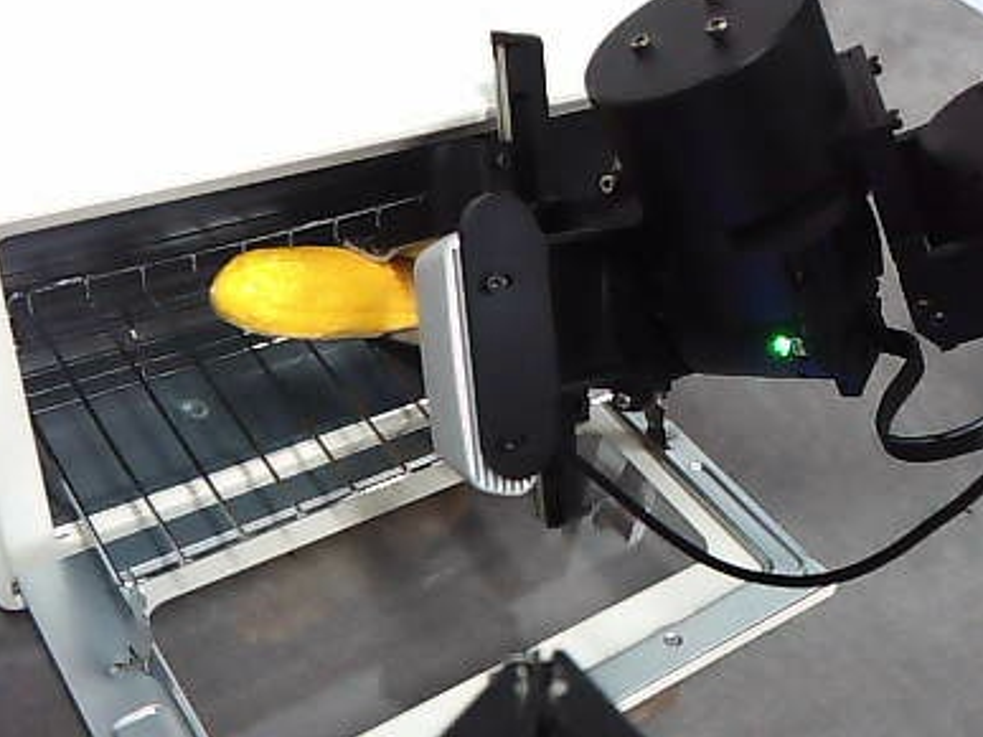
Prompt: If the corn were pushed directly toward the centre of the photo, which way would it move in the image, right or left?
Response: right

Prompt: If the gripper's shell got scuffed by the corn, which side, right or left in the camera's view, would the scuff least likely be on?
Response: right

